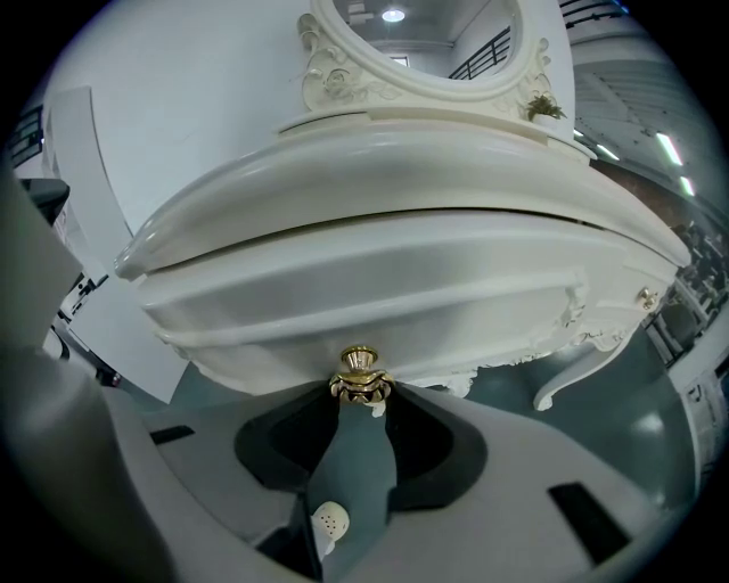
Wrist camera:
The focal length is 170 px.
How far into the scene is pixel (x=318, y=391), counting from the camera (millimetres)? 86 mm
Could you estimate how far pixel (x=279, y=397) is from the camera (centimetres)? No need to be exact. 7 cm
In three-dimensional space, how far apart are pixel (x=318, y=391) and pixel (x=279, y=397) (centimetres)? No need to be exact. 2 cm
